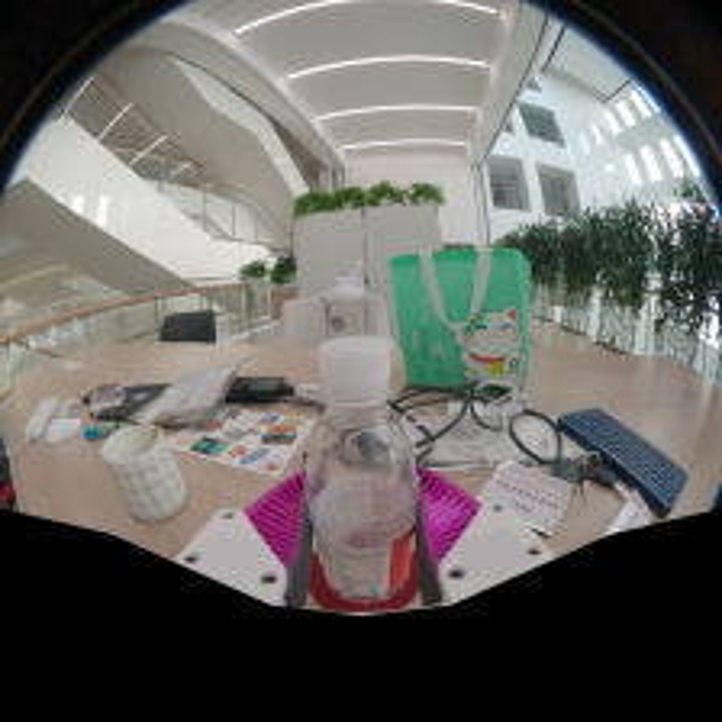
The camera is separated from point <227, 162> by 4.32 metres.
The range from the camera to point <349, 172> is 6.82 metres.
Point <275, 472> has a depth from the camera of 0.29 metres.
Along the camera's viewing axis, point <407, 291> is 0.48 metres out.
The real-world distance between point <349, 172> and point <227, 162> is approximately 3.74 metres.
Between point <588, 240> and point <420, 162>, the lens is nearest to point <588, 240>.
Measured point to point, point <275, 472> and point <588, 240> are 3.34 metres apart.
